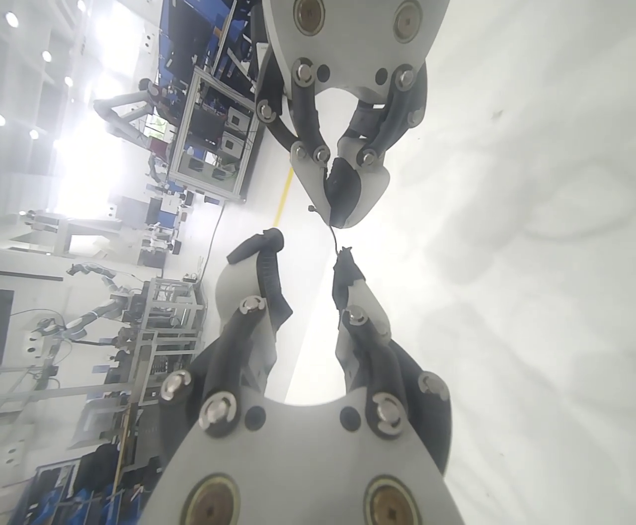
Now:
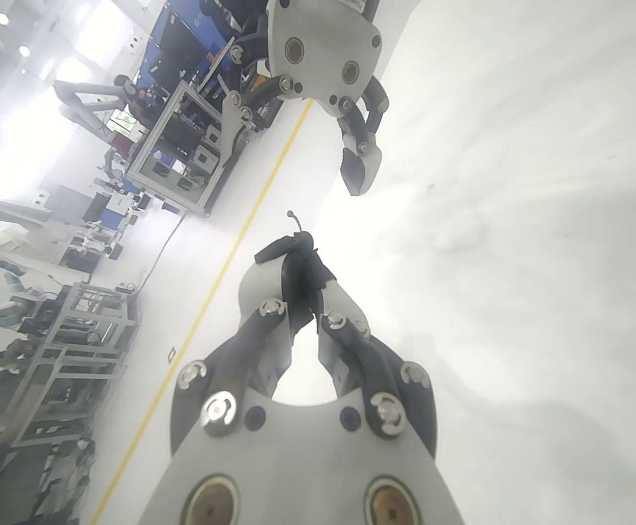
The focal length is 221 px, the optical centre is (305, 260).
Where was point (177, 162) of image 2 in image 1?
[208, 154]
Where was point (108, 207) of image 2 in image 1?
[162, 208]
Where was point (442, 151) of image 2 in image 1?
[509, 60]
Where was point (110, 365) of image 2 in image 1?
[192, 342]
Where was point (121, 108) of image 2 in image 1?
[151, 112]
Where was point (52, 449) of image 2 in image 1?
hidden
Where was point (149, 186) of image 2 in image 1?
[189, 183]
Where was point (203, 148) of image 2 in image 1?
[228, 134]
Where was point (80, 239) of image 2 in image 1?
[148, 241]
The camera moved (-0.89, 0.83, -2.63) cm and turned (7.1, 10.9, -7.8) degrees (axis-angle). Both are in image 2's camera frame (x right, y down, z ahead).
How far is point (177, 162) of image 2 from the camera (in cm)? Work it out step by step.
In image 1: (208, 154)
Lens distortion: small
Without the rotation = (208, 154) rotated by (-7.1, -10.9, 7.8) degrees = (175, 162)
Disparity in x = 175 - 177 = -2 px, too small to triangulate
Depth by eye ~ 297.4 cm
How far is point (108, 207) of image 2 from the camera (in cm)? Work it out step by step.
In image 1: (162, 208)
Lens distortion: small
Without the rotation = (162, 208) rotated by (-7.1, -10.9, 7.8) degrees = (107, 206)
Disparity in x = 107 - 108 = -1 px, too small to triangulate
Depth by eye ~ 496.6 cm
